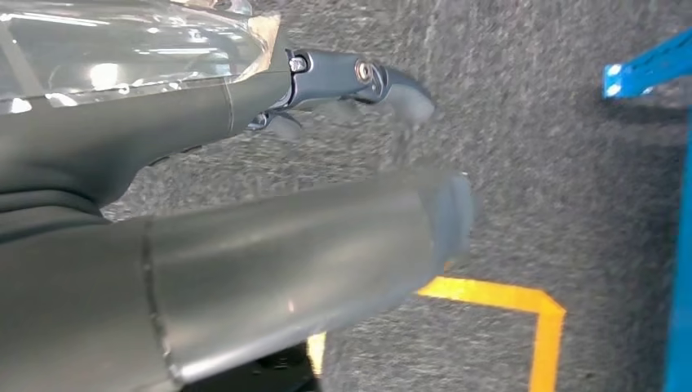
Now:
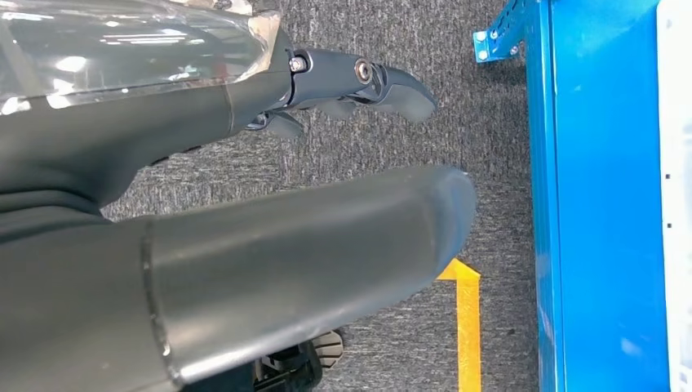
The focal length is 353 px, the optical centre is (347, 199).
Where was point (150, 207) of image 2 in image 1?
[158, 194]
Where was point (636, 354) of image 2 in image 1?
out of view
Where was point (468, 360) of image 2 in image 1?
out of view
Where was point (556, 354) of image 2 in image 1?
out of view
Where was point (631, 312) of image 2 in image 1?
out of view
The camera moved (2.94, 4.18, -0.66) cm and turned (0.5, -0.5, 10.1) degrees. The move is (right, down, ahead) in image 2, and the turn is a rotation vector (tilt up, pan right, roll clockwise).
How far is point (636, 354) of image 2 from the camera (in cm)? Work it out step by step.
In image 1: out of view, so can't triangulate
Depth by eye ~ 39.7 cm
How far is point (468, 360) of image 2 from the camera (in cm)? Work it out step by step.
In image 1: out of view, so can't triangulate
Depth by eye ~ 64.9 cm
